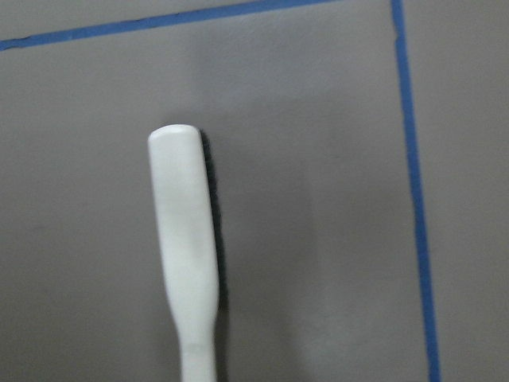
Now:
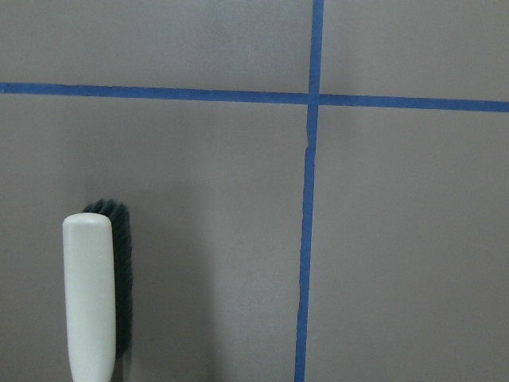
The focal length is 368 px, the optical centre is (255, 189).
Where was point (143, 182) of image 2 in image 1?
[221, 107]
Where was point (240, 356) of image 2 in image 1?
[355, 291]
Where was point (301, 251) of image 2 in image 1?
[408, 156]
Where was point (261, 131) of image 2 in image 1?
[341, 31]
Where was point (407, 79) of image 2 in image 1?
out of view
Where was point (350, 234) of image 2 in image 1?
[463, 129]
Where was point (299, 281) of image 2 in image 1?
[411, 192]
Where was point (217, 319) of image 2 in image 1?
[322, 249]
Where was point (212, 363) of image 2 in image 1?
[323, 302]
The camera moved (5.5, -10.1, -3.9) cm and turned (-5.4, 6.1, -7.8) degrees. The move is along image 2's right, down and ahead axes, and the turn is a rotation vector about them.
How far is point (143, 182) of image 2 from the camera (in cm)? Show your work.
Match in image 1: (221, 107)
Lens distortion: small
With the camera's turn undone = (221, 107) rotated by (5.4, -6.1, 7.8) degrees = (194, 62)
Shift in y = 62 - 182 = -120 px
Pixels from centre = 62 - 189 = -127 px
Depth = (focal length * move down - pixels from centre * move ahead) / shift = (368 * (-10.1) - (-127) * (-3.9)) / (-120) = (-3716.8 - 495.3) / (-120) = -4212.1 / (-120) = 35.1 cm
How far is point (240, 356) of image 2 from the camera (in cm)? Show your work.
Match in image 1: (355, 291)
Lens distortion: small
With the camera's turn undone = (355, 291) rotated by (5.4, -6.1, 7.8) degrees = (301, 262)
Shift in y = 262 - 356 = -94 px
Pixels from centre = 262 - 189 = 73 px
Depth = (focal length * move down - pixels from centre * move ahead) / shift = (368 * (-10.1) - 73 * (-3.9)) / (-94) = (-3716.8 - (-284.7)) / (-94) = -3432.1 / (-94) = 36.5 cm
